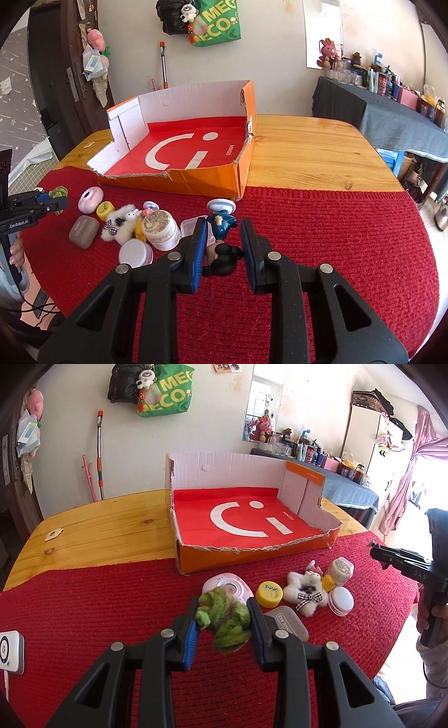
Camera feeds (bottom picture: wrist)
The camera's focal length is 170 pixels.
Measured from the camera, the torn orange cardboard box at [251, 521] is 31.5 cm away.
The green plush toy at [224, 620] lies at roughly 9.6 cm from the camera.
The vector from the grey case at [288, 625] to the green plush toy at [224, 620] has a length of 8.5 cm.
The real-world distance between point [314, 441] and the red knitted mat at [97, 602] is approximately 175.4 cm.
